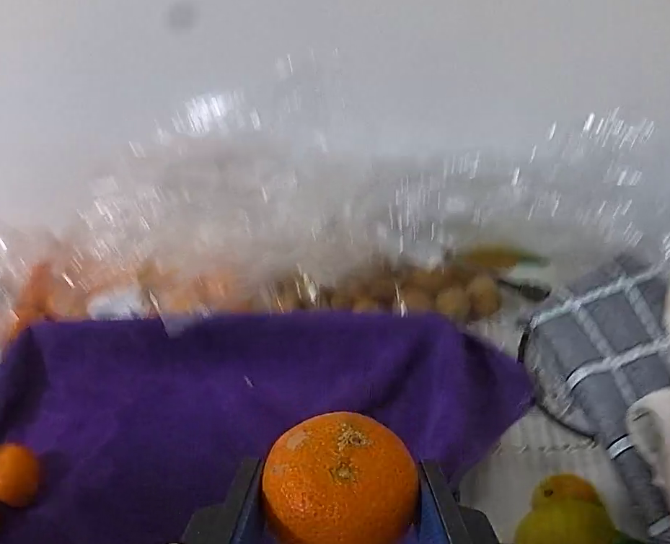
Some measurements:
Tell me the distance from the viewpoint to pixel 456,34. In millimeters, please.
278 mm

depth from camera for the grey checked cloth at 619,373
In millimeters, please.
187 mm

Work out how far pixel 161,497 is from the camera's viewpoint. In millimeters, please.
198 mm

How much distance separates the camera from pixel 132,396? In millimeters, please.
263 mm

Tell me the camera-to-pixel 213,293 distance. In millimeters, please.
282 mm

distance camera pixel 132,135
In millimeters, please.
339 mm

